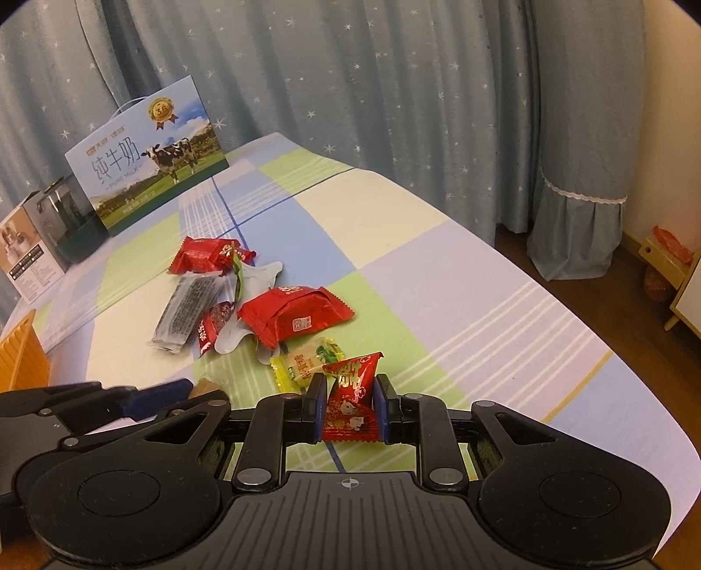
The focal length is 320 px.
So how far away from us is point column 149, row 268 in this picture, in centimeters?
36.2 cm
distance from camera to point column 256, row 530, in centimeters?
4.2 cm
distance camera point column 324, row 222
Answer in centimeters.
32.4 cm
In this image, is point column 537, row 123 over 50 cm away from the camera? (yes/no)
yes
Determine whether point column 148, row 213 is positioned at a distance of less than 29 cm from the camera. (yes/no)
no
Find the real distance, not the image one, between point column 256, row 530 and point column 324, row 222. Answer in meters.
0.306 m
